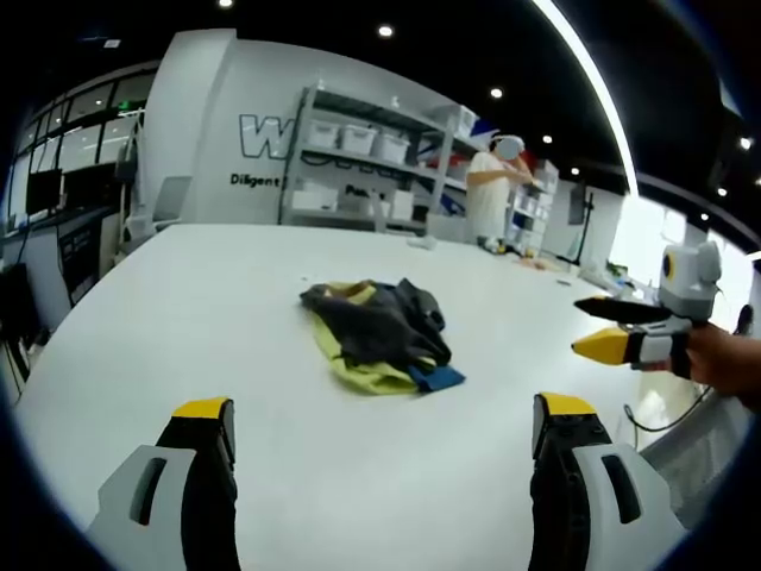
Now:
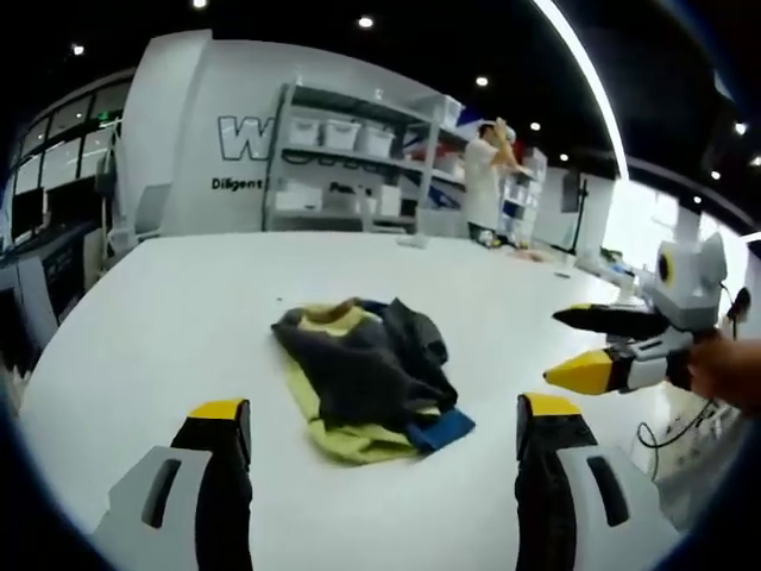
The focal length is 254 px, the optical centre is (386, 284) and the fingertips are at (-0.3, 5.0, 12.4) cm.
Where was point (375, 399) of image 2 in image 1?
[385, 344]
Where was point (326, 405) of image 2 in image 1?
[346, 347]
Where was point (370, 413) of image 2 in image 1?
[381, 354]
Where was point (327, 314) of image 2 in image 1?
[346, 290]
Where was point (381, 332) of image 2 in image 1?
[392, 299]
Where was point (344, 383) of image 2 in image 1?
[360, 332]
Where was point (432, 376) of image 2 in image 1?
[431, 335]
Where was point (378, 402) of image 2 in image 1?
[388, 347]
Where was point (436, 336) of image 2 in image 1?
[435, 307]
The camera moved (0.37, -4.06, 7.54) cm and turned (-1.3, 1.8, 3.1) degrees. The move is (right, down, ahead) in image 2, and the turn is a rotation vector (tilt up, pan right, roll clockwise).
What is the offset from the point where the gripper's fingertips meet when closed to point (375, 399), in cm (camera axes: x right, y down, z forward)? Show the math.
Match in image 1: (385, 344)
Lens distortion: too large to triangulate
Estimated depth ≈ 20.6 cm
Right of the camera ≈ -1.0 cm
Down from the camera ≈ 10.0 cm
From the fingertips = (right, down, depth) − fingertips = (-1.0, 10.0, 20.6) − (-0.3, 5.0, 12.4) = (-0.7, 5.0, 8.2) cm
Is that point where the fingertips would close? no
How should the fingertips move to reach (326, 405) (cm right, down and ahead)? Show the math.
Match in image 1: (346, 347)
Lens distortion: too large to triangulate
Estimated depth ≈ 20.8 cm
Right of the camera ≈ -5.4 cm
Down from the camera ≈ 10.9 cm
From the fingertips = (right, down, depth) − fingertips = (-5.4, 10.9, 20.8) − (-0.3, 5.0, 12.4) = (-5.1, 5.9, 8.4) cm
Is that point where the fingertips would close? no
